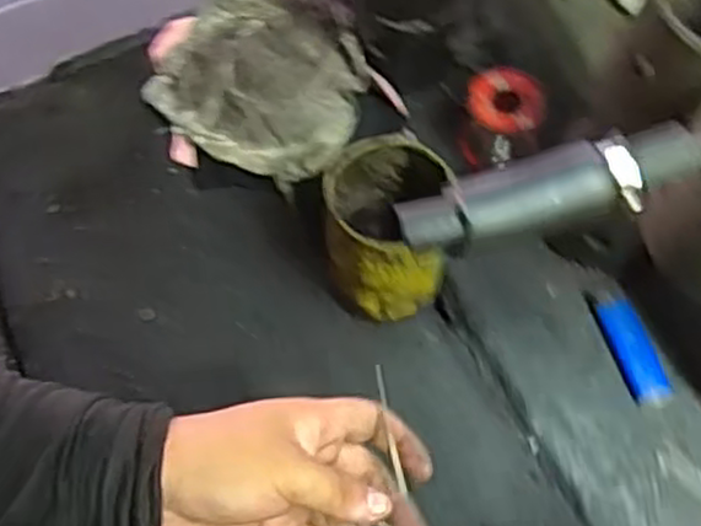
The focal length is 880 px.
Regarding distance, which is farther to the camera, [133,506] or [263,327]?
[263,327]

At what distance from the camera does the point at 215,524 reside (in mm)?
394

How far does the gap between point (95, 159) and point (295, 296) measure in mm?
192

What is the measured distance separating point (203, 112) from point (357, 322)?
199 mm

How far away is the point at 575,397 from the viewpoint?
0.584 meters

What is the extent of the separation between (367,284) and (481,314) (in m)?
0.107

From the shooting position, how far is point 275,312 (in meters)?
0.615

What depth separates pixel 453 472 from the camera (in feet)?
1.843

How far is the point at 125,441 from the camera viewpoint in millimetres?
389

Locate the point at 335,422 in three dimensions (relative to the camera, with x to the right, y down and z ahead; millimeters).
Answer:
(-7, 77, 425)

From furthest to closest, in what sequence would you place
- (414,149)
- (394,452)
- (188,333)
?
(188,333)
(414,149)
(394,452)

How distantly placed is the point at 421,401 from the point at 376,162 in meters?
0.160

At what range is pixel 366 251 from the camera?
1.681 feet

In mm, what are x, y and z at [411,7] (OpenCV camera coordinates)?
(41, -170, 593)

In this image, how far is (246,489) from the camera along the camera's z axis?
1.239ft

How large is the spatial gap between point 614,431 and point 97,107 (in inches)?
17.46

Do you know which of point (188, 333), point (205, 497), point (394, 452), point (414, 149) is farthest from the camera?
point (188, 333)

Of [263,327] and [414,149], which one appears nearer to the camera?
[414,149]

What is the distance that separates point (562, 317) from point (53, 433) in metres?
0.358

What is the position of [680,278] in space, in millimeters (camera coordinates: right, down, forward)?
(161, 8, 439)

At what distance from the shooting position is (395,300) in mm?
585

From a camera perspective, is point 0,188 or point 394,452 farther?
point 0,188

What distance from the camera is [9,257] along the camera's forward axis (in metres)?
0.630
